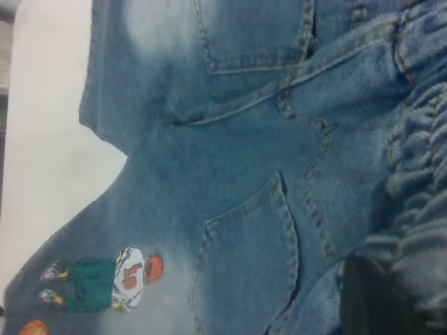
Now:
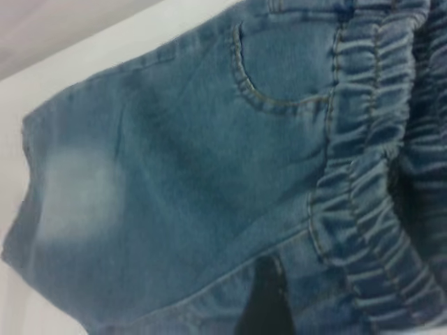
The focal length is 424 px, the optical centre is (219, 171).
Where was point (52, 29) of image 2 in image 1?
out of view
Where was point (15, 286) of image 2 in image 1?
[75, 154]
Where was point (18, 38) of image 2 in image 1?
out of view
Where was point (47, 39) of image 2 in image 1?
out of view
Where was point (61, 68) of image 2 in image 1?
out of view
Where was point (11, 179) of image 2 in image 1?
[66, 62]
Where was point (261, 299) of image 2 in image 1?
on the gripper
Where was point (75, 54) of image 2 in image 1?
out of view
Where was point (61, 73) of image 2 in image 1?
out of view
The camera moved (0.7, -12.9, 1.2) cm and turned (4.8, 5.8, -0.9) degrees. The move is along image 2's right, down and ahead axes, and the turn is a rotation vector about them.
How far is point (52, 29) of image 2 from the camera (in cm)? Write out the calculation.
Match in image 1: out of view, so can't triangulate
Estimated depth ≈ 62.6 cm
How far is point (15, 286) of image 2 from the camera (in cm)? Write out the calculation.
Match in image 1: (75, 154)
Lens distortion: small
With the camera's turn undone = (75, 154) rotated by (-4.8, -5.8, 0.9) degrees = (25, 187)
Shift in y = 187 - 286 = -99 px
Pixels from centre = 187 - 171 = 16 px
Depth = (focal length × move down - pixels from centre × move ahead) / shift = (424 × (-12.9) - 16 × 1.2) / (-99) = (-5469.6 - 19.2) / (-99) = -5488.8 / (-99) = 55.4 cm
